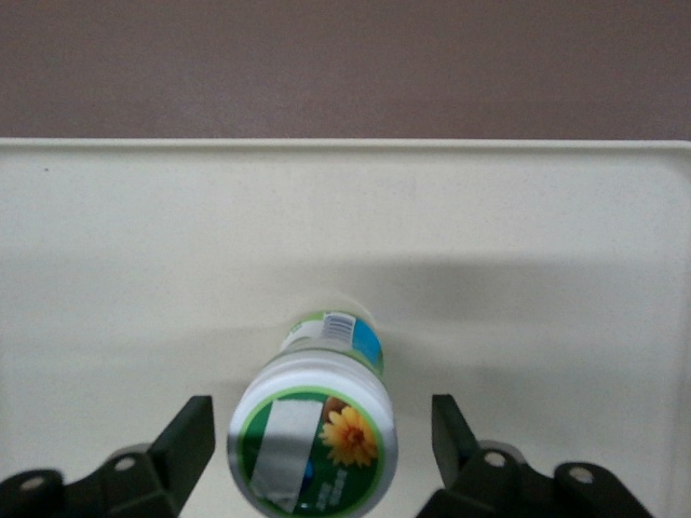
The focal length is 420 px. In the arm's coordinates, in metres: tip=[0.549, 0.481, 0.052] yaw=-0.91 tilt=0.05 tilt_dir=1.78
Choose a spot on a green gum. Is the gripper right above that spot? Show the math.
Green gum: pixel (313, 433)
Where the gripper would land: (324, 402)
Error right in the image ~ -0.001 m
Error up in the image ~ 0.002 m
Image right, in the arm's axes = (cos(yaw), sin(yaw)) = (cos(-0.91), sin(-0.91)) = (0.614, -0.790)
Image up, in the arm's axes = (-sin(yaw), cos(yaw)) = (0.790, 0.614)
Move = error right * image right + error up * image up = -0.001 * (0.614, -0.790) + 0.002 * (0.790, 0.614) = (0.001, 0.002) m
New position = tip + move = (0.549, 0.481) + (0.001, 0.002) = (0.550, 0.483) m
Distance to move = sqrt(0.001**2 + 0.002**2) = 0.002 m
Lined up (within 0.02 m)? 0.002 < 0.02, so yes
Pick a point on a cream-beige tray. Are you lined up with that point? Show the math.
Cream-beige tray: pixel (130, 270)
Where the gripper would land: (324, 402)
Error right in the image ~ -0.104 m
Error up in the image ~ 0.044 m
Image right, in the arm's axes = (cos(yaw), sin(yaw)) = (cos(-0.91), sin(-0.91)) = (0.614, -0.790)
Image up, in the arm's axes = (-sin(yaw), cos(yaw)) = (0.790, 0.614)
Move = error right * image right + error up * image up = -0.104 * (0.614, -0.790) + 0.044 * (0.790, 0.614) = (-0.029, 0.109) m
New position = tip + move = (0.549, 0.481) + (-0.029, 0.109) = (0.520, 0.590) m
Distance to move = sqrt((-0.029)**2 + 0.109**2) = 0.113 m
Lined up (within 0.02 m)? 0.113 >= 0.02, so no
